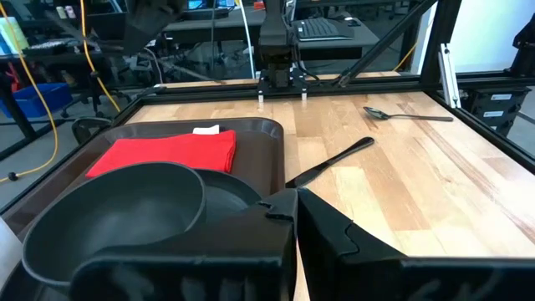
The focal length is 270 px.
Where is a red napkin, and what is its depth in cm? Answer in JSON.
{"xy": [192, 150], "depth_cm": 46.5}
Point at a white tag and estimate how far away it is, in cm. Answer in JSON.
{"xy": [201, 130], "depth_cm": 51.0}
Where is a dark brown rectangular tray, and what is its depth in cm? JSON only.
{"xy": [259, 157], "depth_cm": 45.4}
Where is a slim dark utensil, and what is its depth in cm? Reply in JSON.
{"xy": [302, 180], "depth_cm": 39.8}
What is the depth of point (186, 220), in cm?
29.1
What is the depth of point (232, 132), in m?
0.49
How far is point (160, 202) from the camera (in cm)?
30.4
